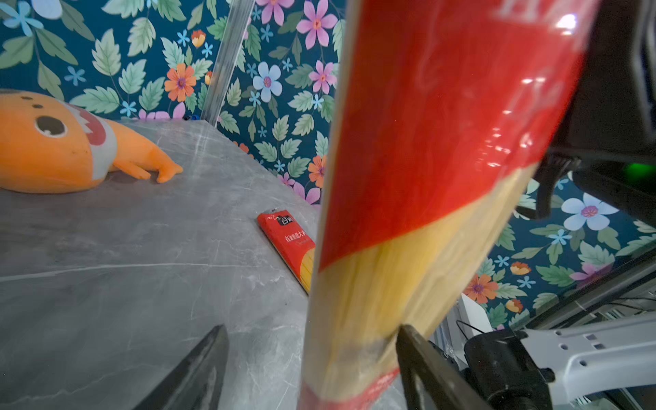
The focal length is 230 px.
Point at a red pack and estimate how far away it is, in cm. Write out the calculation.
Pixel: (288, 236)
Endpoints: (281, 256), (308, 236)
Size in pixels = √((308 - 281)² + (256 - 236)²) = 34 px
Real size ≈ 6.5 cm
Distance = focal length × real size / size in pixels = 230 × 6.5 / 34 = 44.0 cm
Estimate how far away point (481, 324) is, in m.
0.492
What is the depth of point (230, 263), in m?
0.351
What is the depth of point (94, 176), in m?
0.277
